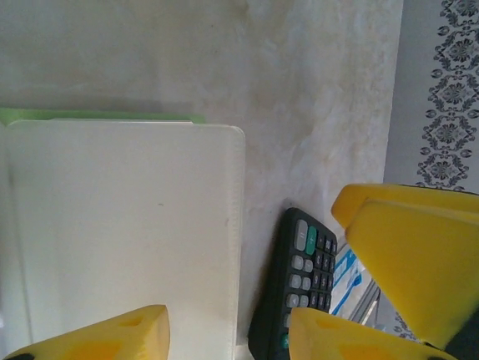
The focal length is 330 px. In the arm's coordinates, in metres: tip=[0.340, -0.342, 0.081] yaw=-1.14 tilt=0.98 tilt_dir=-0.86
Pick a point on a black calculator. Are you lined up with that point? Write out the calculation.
Black calculator: pixel (299, 276)
Going straight down, the gripper lands at: (97, 268)
Offset right in the picture ≈ 0.149 m
Offset up in the picture ≈ -0.054 m
Picture right, in the arm's axes = (cos(yaw), sin(yaw)) = (cos(-1.14), sin(-1.14)) = (0.418, -0.909)
Picture up, in the arm's axes = (-sin(yaw), cos(yaw)) = (0.909, 0.418)
Move = offset right × picture right + offset up × picture up = 0.149 × (0.418, -0.909) + (-0.054) × (0.909, 0.418) = (0.013, -0.158) m
Target = tip + move = (0.340, -0.342) + (0.013, -0.158) = (0.353, -0.500) m
Length of the move = √(0.013² + (-0.158)²) = 0.159 m
Lined up (within 0.02 m)? 0.159 ≥ 0.02, so no
